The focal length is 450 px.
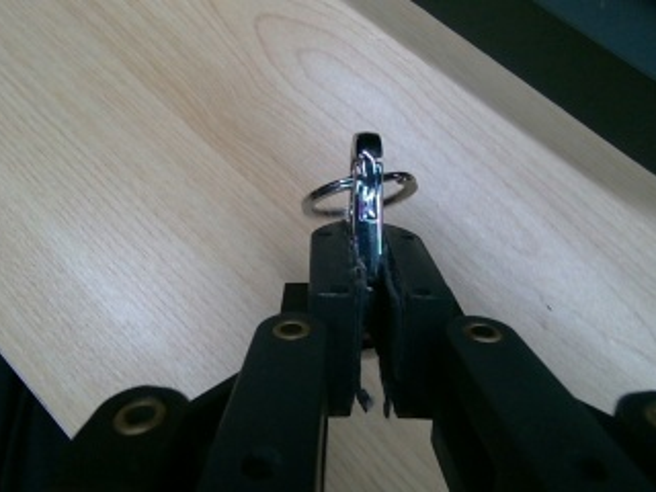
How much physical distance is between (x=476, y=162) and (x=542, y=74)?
3.5cm

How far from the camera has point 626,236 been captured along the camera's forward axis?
0.14 m

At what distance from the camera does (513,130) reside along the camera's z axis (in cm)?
14.6

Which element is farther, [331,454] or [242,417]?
[331,454]

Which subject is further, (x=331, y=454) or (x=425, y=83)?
(x=425, y=83)

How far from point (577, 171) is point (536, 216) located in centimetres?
2.1

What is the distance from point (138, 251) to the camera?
0.14 m

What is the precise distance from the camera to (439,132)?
0.15m

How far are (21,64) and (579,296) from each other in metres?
0.21

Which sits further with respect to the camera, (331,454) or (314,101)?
(314,101)

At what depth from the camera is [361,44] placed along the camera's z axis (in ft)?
0.52

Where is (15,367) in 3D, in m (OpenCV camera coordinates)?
(-0.097, 0.038, 0.136)

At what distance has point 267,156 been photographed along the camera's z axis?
0.15 m

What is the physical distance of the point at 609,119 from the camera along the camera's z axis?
0.14m

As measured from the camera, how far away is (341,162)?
14.7 cm

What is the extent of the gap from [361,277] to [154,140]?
100 millimetres

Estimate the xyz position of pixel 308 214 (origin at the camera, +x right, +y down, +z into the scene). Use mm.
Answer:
(-6, -10, 136)
